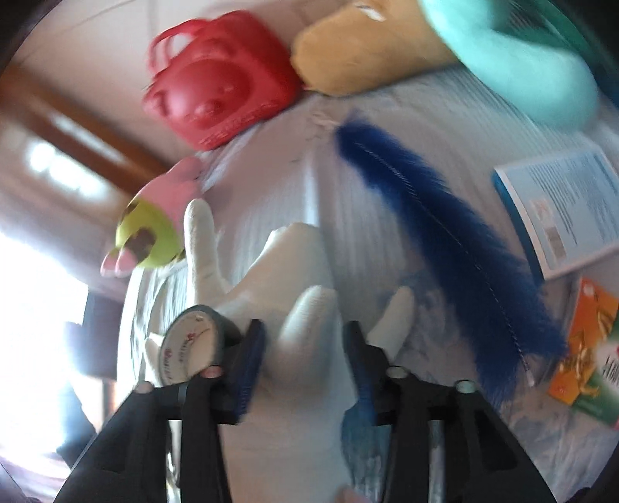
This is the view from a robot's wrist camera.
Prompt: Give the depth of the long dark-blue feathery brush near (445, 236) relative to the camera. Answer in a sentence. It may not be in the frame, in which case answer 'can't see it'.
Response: Along the camera's viewing axis, the long dark-blue feathery brush near (445, 236) is 0.155 meters out.

